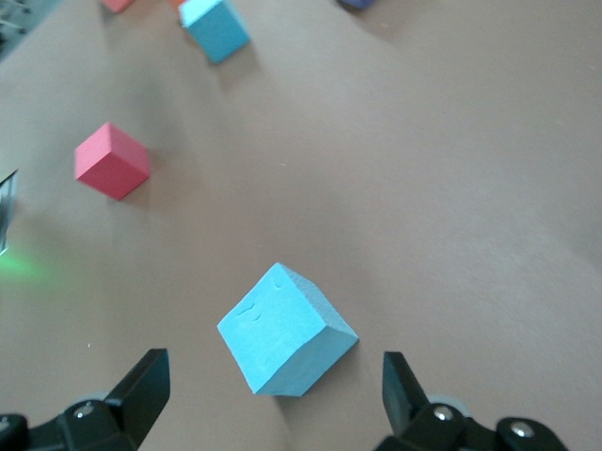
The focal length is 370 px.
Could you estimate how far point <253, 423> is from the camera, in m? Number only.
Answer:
0.282
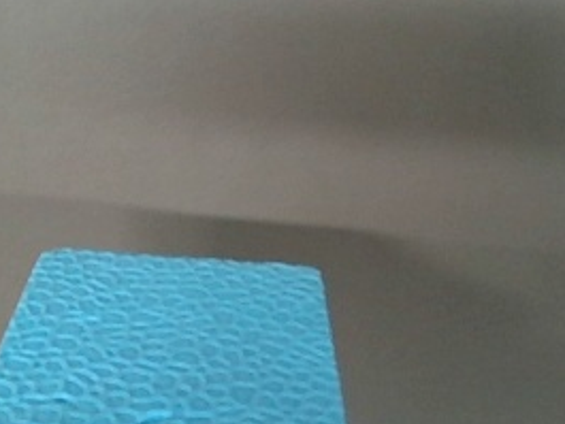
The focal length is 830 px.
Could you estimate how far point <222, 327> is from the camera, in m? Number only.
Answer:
0.156
